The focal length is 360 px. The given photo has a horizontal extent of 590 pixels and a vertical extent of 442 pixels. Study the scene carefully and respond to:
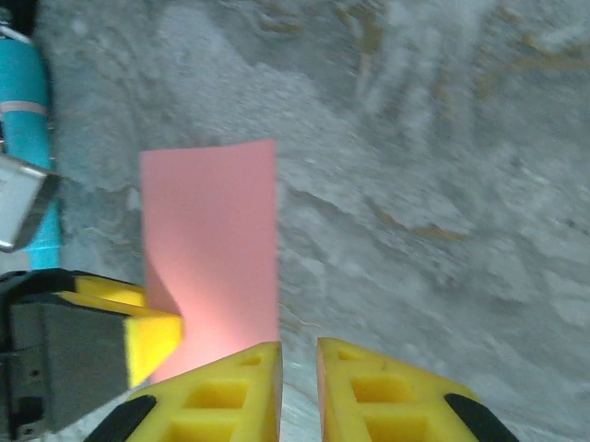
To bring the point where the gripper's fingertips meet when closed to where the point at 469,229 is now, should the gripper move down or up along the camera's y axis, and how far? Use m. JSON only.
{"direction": "up", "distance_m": 0.033}

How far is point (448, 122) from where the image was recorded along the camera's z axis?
122 mm

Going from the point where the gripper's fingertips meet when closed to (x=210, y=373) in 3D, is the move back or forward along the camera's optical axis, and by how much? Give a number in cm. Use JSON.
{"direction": "back", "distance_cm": 2.1}

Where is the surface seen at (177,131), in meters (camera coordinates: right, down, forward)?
(-0.074, -0.056, 0.224)

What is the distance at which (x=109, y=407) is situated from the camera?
0.30m

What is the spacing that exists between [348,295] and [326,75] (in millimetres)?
94

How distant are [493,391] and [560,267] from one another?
46mm

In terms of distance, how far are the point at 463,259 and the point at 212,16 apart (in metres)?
0.18

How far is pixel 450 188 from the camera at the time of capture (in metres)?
0.12

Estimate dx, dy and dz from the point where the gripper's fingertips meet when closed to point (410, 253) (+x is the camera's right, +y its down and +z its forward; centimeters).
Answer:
(4.1, -2.3, 3.9)

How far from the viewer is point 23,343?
0.519ft

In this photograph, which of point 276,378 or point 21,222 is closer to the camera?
point 276,378

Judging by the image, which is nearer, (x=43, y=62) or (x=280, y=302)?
(x=280, y=302)

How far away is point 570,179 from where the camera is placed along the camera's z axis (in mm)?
102

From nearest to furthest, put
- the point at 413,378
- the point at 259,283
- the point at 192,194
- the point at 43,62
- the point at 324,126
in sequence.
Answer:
1. the point at 413,378
2. the point at 324,126
3. the point at 259,283
4. the point at 192,194
5. the point at 43,62

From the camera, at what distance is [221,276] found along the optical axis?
0.20m

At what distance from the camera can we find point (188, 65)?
0.21m

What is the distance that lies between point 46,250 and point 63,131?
0.382ft

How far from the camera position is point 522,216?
0.11 m

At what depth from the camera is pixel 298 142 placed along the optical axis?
16.4 cm

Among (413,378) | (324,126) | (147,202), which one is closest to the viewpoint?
(413,378)

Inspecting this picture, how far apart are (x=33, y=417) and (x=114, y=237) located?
5.69 inches

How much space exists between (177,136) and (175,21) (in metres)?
0.07

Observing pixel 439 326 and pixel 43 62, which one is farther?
pixel 43 62

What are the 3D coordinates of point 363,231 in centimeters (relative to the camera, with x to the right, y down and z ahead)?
(2.7, 0.4, 14.4)

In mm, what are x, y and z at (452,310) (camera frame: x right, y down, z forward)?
(54, 31, 124)

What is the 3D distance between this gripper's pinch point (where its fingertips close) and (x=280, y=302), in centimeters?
8.2
